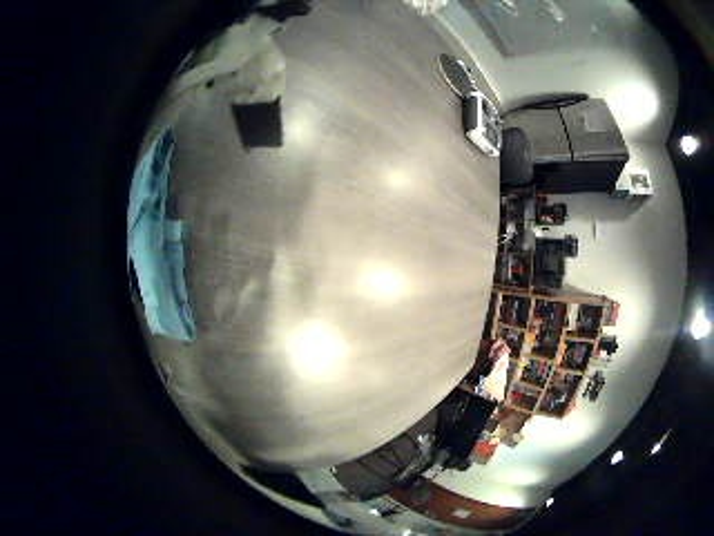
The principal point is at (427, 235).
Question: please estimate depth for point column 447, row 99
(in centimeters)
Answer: Close to 33.3 cm.

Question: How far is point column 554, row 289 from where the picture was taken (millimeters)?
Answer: Around 1596 mm.

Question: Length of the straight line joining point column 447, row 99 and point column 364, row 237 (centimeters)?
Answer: ~38.0 cm

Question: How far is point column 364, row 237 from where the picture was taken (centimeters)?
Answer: About 19.7 cm.

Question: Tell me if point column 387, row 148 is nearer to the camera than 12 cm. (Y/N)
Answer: N

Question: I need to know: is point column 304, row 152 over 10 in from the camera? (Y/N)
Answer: N

